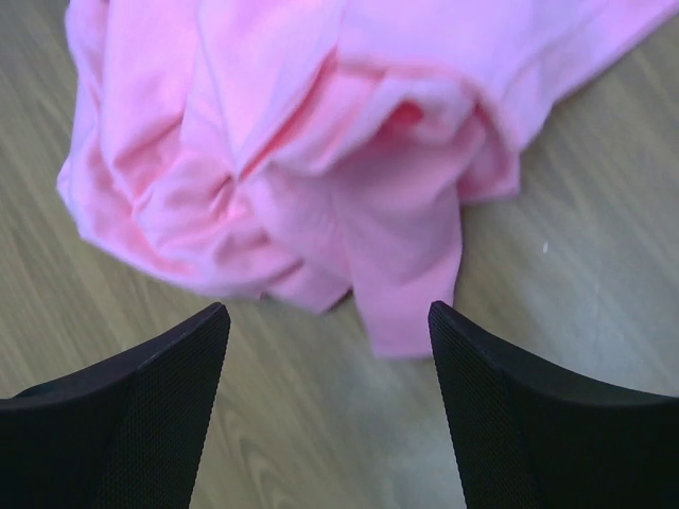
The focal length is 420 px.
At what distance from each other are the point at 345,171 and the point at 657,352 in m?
0.152

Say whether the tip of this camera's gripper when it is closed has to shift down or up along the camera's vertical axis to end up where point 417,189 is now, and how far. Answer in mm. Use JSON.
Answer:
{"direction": "up", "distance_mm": 45}

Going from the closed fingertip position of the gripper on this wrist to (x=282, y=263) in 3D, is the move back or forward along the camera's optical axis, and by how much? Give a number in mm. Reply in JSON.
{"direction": "forward", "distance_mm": 49}

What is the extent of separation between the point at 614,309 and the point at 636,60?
10.6 centimetres

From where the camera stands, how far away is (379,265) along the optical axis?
19.1 centimetres

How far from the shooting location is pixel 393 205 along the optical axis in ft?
0.545

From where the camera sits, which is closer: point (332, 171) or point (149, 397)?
point (149, 397)

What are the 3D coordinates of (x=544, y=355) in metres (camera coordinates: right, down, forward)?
(0.092, 0.045, 0.189)

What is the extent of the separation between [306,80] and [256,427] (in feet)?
0.602

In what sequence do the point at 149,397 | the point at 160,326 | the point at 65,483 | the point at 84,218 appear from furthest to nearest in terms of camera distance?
the point at 160,326, the point at 84,218, the point at 149,397, the point at 65,483

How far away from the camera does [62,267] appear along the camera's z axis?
27.4cm

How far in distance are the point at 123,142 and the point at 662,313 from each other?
26.5 centimetres

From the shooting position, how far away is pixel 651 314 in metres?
0.176

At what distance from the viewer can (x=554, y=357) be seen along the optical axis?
0.188m

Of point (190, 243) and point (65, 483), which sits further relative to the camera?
point (190, 243)

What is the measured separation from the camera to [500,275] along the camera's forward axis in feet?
0.634

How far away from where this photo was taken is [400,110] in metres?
0.138

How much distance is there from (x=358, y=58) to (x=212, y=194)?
0.111 m

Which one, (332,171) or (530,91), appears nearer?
(530,91)

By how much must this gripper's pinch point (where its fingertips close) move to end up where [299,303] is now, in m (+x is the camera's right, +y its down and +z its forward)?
(-0.016, 0.004, 0.061)

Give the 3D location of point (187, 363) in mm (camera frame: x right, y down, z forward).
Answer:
(-41, 28, 112)

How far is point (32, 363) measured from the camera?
286mm

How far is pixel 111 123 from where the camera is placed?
21.4 centimetres

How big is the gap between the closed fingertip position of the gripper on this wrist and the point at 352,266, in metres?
0.050

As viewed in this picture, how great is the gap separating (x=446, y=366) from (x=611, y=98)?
0.140m

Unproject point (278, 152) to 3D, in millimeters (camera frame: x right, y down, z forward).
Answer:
(-23, -39, 155)

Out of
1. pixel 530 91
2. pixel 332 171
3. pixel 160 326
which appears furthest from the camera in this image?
pixel 160 326
